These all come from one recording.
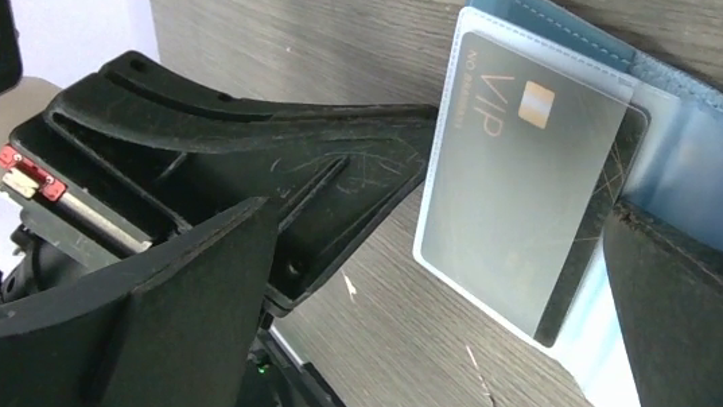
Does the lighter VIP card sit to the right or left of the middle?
right
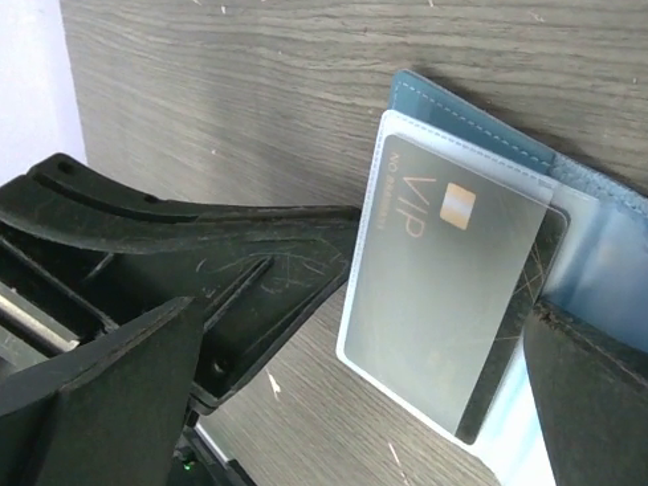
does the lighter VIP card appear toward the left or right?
right
